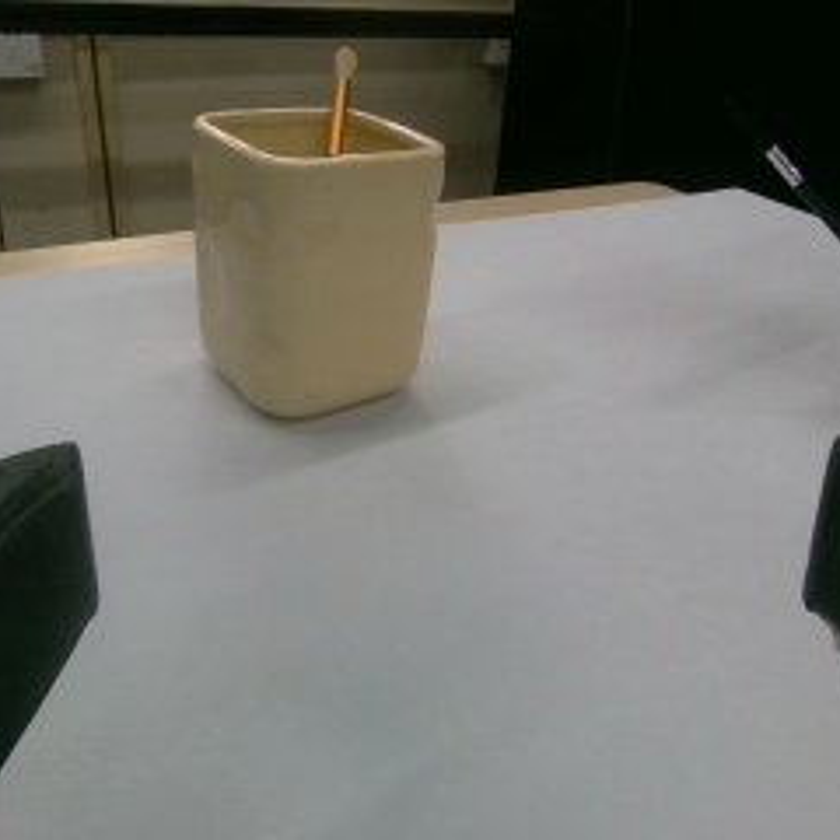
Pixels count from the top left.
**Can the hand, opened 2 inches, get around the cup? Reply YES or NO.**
NO

